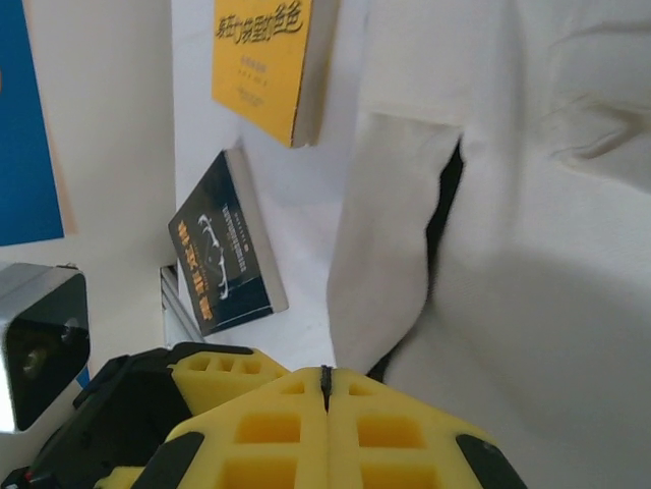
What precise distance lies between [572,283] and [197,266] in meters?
0.391

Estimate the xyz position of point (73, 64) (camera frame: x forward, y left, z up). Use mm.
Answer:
(451, 284, 204)

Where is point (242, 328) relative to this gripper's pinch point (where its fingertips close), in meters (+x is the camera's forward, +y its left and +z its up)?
(0.319, 0.084, -0.054)

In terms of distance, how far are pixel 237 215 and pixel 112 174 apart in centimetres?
29.0

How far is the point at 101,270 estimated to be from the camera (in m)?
0.587

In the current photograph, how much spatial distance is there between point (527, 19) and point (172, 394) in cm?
20.2

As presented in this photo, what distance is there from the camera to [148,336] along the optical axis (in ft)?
2.288

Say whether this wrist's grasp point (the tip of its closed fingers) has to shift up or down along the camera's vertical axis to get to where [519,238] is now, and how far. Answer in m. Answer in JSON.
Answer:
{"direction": "up", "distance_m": 0.036}

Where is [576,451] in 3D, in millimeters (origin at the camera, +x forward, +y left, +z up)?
(137, -88, -72)

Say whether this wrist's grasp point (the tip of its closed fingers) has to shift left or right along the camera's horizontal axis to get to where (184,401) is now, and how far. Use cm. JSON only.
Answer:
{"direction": "left", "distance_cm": 6.6}

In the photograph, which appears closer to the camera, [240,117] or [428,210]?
[428,210]

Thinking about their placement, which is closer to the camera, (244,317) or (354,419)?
(354,419)

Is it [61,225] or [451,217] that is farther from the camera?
[61,225]

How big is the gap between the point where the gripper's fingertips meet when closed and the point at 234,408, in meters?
0.029

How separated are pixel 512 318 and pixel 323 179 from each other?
14.9cm

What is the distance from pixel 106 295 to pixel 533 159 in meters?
0.638

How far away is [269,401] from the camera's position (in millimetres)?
73

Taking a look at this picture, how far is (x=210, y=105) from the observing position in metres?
0.384

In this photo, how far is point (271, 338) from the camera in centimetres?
36.3

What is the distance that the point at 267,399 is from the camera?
74mm

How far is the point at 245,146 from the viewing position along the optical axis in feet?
1.112

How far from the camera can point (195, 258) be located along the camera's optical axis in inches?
17.59

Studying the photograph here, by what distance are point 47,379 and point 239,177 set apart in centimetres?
22.9

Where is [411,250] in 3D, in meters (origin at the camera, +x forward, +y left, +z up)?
(0.168, -0.038, -0.003)

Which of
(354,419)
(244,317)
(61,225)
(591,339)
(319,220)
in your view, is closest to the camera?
(354,419)

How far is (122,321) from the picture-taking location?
652 mm

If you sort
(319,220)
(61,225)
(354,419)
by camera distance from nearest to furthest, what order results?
(354,419) → (319,220) → (61,225)
